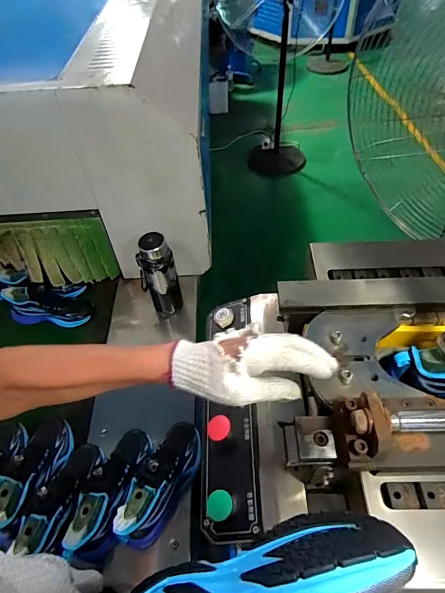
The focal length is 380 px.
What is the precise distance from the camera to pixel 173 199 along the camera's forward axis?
0.96m

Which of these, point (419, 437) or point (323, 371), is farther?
point (419, 437)

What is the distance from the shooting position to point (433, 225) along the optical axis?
1044mm

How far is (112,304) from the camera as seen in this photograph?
115.5 cm

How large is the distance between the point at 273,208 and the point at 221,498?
251.9 cm

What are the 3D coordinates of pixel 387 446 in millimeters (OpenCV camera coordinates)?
(175, 160, 404)

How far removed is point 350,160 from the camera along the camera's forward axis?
8.464 ft

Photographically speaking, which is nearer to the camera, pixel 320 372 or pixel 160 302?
pixel 320 372

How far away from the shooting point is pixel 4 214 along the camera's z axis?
975 mm

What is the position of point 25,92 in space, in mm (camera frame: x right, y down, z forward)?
(-391, -405, 757)

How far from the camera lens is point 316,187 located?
2.64m

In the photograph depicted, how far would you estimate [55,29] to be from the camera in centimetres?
153.3

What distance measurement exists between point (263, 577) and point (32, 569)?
35.1cm

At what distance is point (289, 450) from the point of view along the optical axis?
18.53 inches

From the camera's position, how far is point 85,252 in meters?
1.08

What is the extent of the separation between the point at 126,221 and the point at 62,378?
0.65 metres

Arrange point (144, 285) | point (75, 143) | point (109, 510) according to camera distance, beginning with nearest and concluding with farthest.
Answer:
1. point (109, 510)
2. point (75, 143)
3. point (144, 285)

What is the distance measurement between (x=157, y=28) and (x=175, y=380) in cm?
138.9

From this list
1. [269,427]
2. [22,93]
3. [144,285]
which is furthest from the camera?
[144,285]

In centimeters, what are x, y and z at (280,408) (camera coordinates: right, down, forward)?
(9.3, 17.9, 61.0)

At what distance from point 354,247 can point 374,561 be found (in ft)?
1.88

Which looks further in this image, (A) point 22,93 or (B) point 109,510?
(A) point 22,93

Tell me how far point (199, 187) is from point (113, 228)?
0.27 meters
